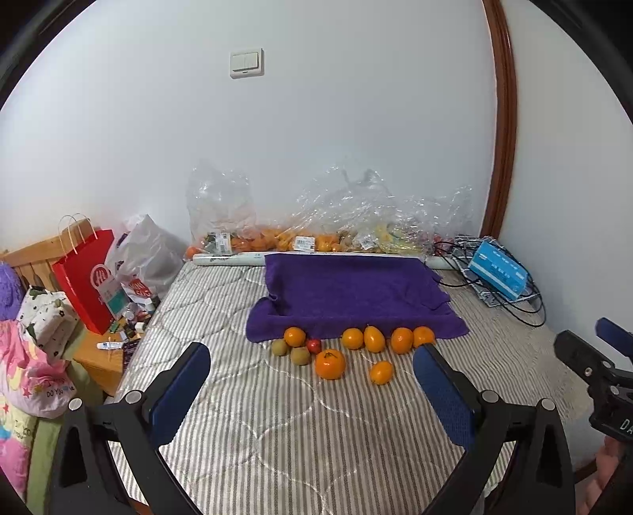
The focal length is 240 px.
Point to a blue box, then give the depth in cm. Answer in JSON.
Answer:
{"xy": [499, 274], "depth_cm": 45.6}

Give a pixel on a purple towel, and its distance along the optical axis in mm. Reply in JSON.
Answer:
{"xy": [351, 290], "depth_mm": 498}

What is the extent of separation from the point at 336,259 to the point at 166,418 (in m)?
0.506

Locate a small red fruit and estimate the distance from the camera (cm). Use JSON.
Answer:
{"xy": [314, 345], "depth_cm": 36.0}

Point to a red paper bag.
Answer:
[86, 272]

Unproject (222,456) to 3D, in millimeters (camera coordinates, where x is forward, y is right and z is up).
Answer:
(216, -108, -218)

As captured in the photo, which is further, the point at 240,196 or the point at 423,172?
the point at 423,172

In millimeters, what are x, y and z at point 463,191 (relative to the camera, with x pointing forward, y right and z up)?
(594, 448, 248)

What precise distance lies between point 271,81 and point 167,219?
51.2cm

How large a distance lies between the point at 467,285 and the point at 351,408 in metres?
0.437

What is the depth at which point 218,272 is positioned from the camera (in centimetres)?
55.8

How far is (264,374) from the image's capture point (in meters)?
0.333

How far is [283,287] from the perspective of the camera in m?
0.493

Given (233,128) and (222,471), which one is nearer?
(222,471)

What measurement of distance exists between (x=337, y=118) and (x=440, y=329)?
553mm

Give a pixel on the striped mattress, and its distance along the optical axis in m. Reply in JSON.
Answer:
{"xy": [277, 435], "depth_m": 0.250}

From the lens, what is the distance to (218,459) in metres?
0.213

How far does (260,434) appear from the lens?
0.250m

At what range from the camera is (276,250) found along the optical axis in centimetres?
64.7

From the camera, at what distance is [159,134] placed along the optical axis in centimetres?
51.2

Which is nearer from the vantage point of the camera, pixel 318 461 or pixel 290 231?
pixel 318 461

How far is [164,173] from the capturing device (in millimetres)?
578
